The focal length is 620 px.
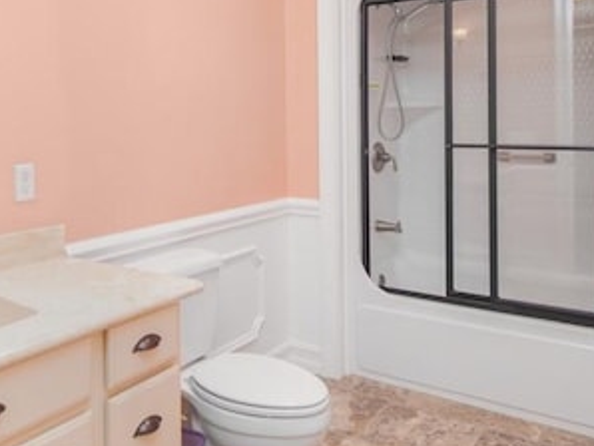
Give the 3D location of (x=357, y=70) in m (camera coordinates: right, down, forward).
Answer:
(0.29, -0.75, 3.04)

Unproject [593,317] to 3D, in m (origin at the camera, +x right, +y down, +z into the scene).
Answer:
(1.17, 0.35, 2.92)

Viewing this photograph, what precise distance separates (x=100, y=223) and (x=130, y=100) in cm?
45

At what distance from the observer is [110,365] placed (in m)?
1.38

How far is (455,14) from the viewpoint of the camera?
10.2 ft

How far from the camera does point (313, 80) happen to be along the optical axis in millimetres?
2989

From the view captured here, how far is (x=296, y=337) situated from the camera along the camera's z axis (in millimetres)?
3269

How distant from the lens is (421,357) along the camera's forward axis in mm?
3180

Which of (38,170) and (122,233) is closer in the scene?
(38,170)

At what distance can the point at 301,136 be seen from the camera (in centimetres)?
306

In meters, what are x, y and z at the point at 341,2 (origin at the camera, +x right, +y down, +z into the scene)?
(0.21, -1.05, 2.91)

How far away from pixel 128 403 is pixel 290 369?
78 cm

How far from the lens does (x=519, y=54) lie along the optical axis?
3087 mm

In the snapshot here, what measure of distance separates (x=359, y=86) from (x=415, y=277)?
101cm

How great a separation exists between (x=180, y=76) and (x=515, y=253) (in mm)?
1903

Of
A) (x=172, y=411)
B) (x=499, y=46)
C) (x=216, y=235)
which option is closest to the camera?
(x=172, y=411)

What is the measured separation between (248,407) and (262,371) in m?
0.20

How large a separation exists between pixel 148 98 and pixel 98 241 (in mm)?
556

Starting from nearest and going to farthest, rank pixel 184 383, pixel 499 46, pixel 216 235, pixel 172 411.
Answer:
pixel 172 411, pixel 184 383, pixel 216 235, pixel 499 46

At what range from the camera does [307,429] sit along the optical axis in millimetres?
1935

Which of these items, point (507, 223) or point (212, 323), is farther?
point (507, 223)

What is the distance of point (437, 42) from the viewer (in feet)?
10.7

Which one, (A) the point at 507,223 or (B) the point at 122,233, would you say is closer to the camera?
(B) the point at 122,233
